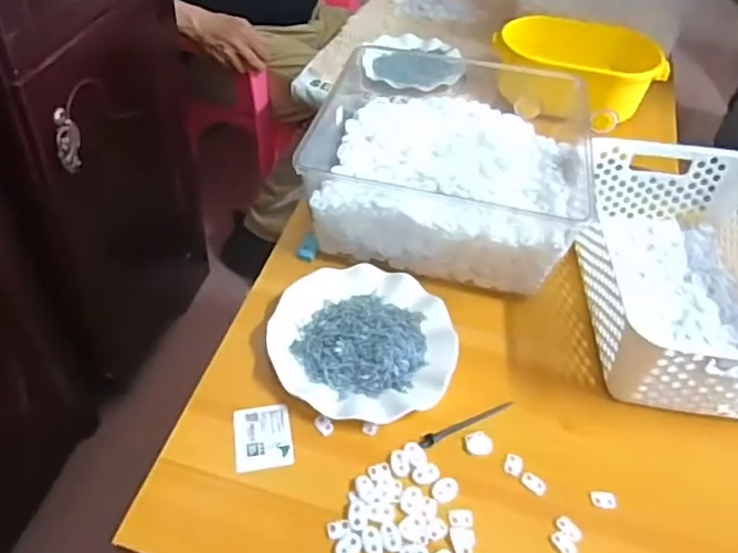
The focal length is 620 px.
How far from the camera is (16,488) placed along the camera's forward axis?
0.879 m

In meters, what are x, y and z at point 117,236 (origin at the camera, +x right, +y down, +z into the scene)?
(-0.397, -0.065, 0.952)

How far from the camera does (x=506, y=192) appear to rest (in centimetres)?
68.8

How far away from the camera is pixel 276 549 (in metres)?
0.512

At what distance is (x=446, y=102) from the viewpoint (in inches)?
31.94

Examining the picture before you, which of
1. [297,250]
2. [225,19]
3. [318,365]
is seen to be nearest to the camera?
[318,365]

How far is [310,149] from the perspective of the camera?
71.5 cm

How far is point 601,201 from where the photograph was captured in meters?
0.777

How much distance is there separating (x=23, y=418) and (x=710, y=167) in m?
0.948

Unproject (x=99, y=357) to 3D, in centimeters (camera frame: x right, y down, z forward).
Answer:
(-44.2, 12.8, 100.9)

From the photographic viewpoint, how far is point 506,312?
694 mm

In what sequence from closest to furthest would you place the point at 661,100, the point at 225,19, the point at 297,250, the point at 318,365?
the point at 318,365 → the point at 297,250 → the point at 661,100 → the point at 225,19

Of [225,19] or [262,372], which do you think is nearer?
[262,372]

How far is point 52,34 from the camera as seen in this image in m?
0.661

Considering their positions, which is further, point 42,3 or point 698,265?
point 698,265

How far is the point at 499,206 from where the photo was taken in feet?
2.210

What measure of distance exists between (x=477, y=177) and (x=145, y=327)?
27.89 inches

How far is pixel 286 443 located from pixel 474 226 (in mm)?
278

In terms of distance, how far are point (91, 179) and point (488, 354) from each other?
59.4cm

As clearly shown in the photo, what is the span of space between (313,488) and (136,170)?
24.42 inches

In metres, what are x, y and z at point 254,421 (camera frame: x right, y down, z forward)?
(-0.106, 0.129, 0.578)

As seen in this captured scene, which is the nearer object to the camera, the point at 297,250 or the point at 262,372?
the point at 262,372

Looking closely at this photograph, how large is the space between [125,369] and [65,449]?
158 millimetres
